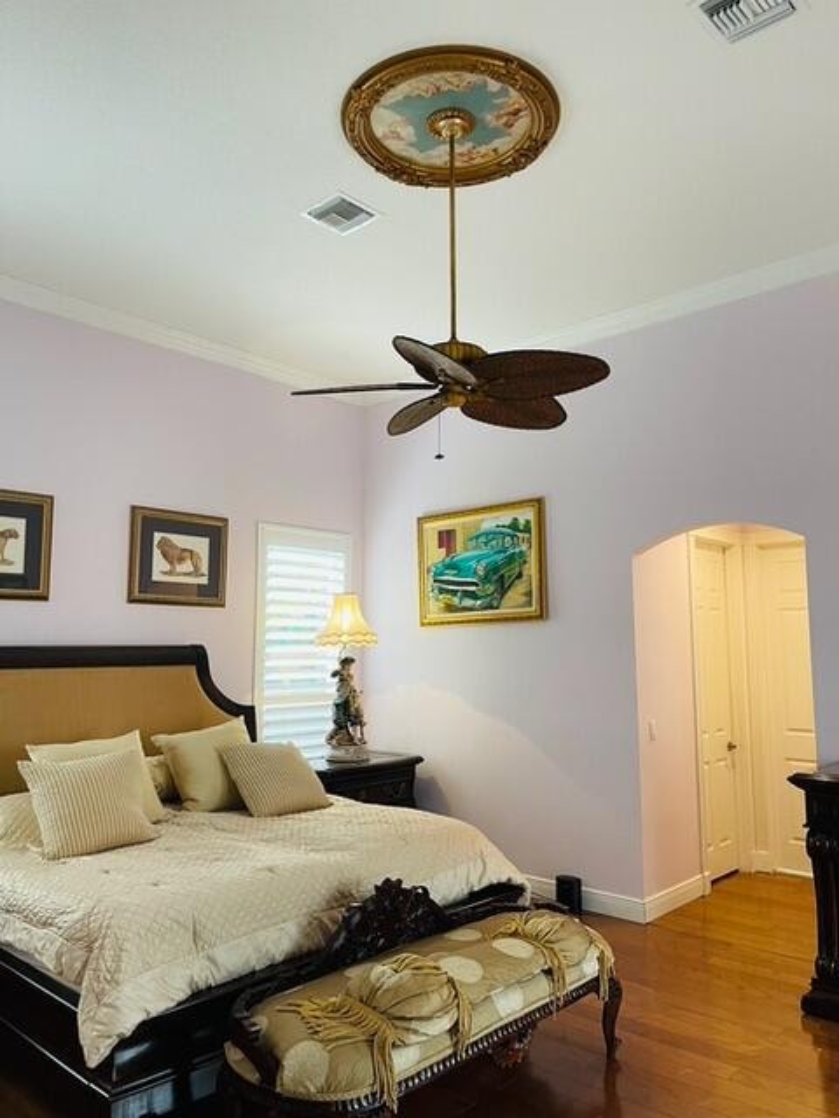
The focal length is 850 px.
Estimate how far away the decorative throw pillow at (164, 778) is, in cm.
437.1
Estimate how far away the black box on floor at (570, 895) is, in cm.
487.9
